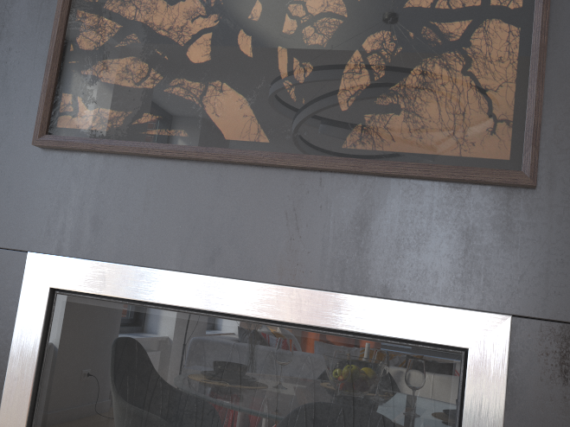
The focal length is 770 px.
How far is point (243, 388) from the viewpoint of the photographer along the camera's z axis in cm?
153

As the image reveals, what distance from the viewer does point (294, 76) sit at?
5.12ft

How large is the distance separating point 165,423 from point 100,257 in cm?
37

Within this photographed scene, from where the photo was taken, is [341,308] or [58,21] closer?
[341,308]

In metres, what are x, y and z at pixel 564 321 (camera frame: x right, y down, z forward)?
(0.49, 0.19, 1.39)

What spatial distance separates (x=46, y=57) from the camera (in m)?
1.73

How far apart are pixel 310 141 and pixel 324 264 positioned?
25 cm

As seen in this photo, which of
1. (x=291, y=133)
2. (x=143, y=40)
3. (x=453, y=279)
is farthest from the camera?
(x=143, y=40)

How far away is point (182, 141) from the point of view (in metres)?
1.60

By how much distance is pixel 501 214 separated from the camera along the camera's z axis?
4.74ft

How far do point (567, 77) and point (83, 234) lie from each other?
3.37 ft

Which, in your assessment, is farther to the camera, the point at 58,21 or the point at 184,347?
the point at 58,21

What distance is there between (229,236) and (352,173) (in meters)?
0.28

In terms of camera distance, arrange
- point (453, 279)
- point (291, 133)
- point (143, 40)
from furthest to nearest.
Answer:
1. point (143, 40)
2. point (291, 133)
3. point (453, 279)

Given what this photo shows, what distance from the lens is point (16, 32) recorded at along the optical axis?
5.77 feet

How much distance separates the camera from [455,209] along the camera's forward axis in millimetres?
1464

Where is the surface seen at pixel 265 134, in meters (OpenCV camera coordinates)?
(-0.04, -0.16, 1.56)

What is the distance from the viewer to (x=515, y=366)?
140 cm

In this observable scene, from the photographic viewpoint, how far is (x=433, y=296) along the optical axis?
1.45 meters

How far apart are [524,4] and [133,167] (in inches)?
33.7

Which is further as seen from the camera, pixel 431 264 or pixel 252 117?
pixel 252 117

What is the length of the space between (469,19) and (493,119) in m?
0.21

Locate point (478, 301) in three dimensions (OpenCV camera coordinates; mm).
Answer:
(353, 159, 1433)
